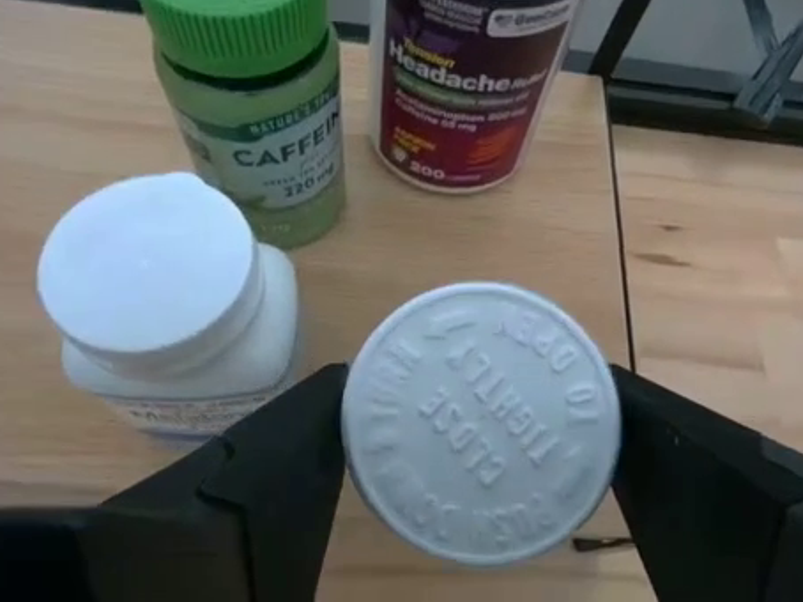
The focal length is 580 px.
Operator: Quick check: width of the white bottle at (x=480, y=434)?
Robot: 4 cm
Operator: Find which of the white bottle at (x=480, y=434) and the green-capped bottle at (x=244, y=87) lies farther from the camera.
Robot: the green-capped bottle
